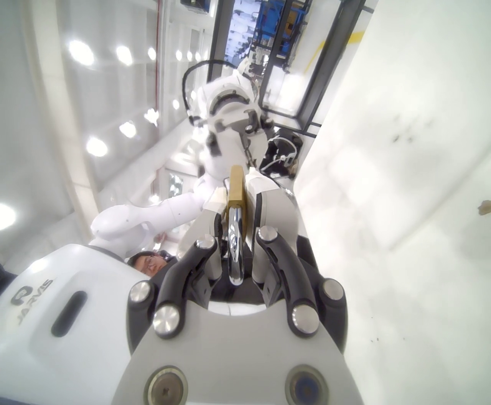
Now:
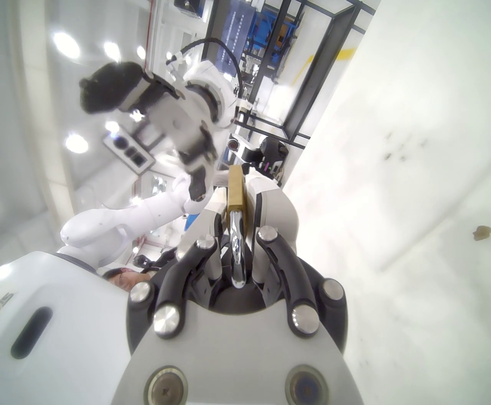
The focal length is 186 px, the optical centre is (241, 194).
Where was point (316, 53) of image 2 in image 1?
[326, 39]
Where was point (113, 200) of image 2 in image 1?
[135, 198]
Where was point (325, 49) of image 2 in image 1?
[335, 33]
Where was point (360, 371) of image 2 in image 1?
[372, 347]
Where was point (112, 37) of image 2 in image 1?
[123, 40]
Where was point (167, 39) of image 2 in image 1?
[176, 38]
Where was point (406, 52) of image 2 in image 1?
[413, 32]
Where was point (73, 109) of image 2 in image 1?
[91, 115]
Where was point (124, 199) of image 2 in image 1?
[144, 197]
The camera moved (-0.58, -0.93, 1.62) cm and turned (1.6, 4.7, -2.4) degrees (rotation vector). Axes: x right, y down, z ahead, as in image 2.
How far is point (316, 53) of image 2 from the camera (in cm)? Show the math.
Match in image 1: (326, 39)
Lens distortion: too large to triangulate
Estimated depth ≈ 116.8 cm
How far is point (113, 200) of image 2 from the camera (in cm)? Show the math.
Match in image 1: (135, 198)
Lens distortion: small
Corrected for the turn = (135, 198) rotated by (-1.6, -4.7, 2.4) degrees = (113, 199)
Disparity in y = 199 − 200 = -1 px, too small to triangulate
Estimated depth ≈ 411.6 cm
